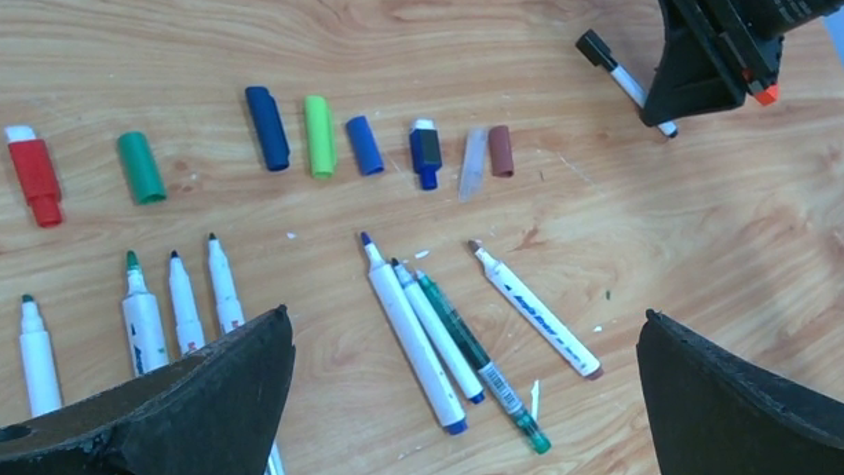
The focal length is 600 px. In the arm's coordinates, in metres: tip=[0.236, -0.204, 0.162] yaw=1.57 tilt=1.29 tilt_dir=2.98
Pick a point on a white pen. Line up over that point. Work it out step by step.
White pen: pixel (503, 280)
Where the gripper would land: (306, 393)
Offset right in the picture ≈ 0.102 m
Offset up in the picture ≈ 0.070 m
Picture right, in the arm's axes = (cos(yaw), sin(yaw)) = (cos(1.57), sin(1.57)) = (0.001, 1.000)
Picture up, in the arm's axes = (-sin(yaw), cos(yaw)) = (-1.000, 0.001)
Move = offset right × picture right + offset up × picture up = 0.102 × (0.001, 1.000) + 0.070 × (-1.000, 0.001) = (-0.070, 0.102) m
Target = tip + move = (0.236, -0.204) + (-0.070, 0.102) = (0.166, -0.102) m
Length of the move = √((-0.070)² + 0.102²) = 0.124 m
Already lined up (within 0.02 m)? 0.124 ≥ 0.02, so no
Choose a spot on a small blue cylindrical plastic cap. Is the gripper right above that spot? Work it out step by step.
Small blue cylindrical plastic cap: pixel (369, 160)
Where the gripper would land: (306, 393)
Offset right in the picture ≈ 0.017 m
Offset up in the picture ≈ 0.120 m
Picture right, in the arm's axes = (cos(yaw), sin(yaw)) = (cos(1.57), sin(1.57)) = (0.001, 1.000)
Picture up, in the arm's axes = (-sin(yaw), cos(yaw)) = (-1.000, 0.001)
Move = offset right × picture right + offset up × picture up = 0.017 × (0.001, 1.000) + 0.120 × (-1.000, 0.001) = (-0.120, 0.017) m
Target = tip + move = (0.236, -0.204) + (-0.120, 0.017) = (0.116, -0.187) m
Length of the move = √((-0.120)² + 0.017²) = 0.121 m
Lined up (within 0.02 m)? 0.121 ≥ 0.02, so no
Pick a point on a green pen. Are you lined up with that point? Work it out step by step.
Green pen: pixel (479, 360)
Where the gripper would land: (306, 393)
Offset right in the picture ≈ 0.087 m
Offset up in the picture ≈ 0.023 m
Picture right, in the arm's axes = (cos(yaw), sin(yaw)) = (cos(1.57), sin(1.57)) = (0.001, 1.000)
Picture up, in the arm's axes = (-sin(yaw), cos(yaw)) = (-1.000, 0.001)
Move = offset right × picture right + offset up × picture up = 0.087 × (0.001, 1.000) + 0.023 × (-1.000, 0.001) = (-0.023, 0.087) m
Target = tip + move = (0.236, -0.204) + (-0.023, 0.087) = (0.213, -0.117) m
Length of the move = √((-0.023)² + 0.087²) = 0.090 m
Lined up (within 0.02 m)? 0.090 ≥ 0.02, so no
